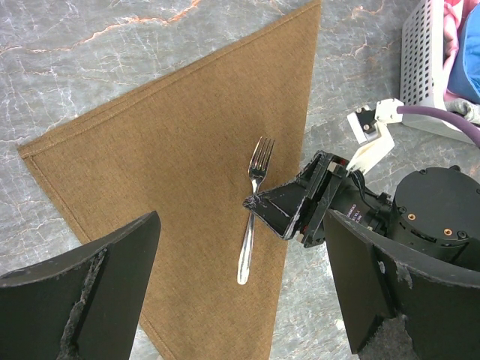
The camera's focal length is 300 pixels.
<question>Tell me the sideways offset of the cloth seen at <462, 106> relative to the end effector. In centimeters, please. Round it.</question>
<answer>I'd say 31 cm to the right.</answer>
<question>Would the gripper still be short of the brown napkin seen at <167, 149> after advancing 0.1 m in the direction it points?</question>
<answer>Yes.</answer>
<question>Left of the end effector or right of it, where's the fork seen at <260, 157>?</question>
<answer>Should be right.</answer>
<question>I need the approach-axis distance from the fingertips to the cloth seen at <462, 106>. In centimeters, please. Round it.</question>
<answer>The cloth seen at <462, 106>: 26 cm.</answer>
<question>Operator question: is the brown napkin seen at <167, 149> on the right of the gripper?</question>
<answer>No.</answer>
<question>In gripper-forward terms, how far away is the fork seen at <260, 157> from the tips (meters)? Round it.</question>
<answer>0.20 m.</answer>
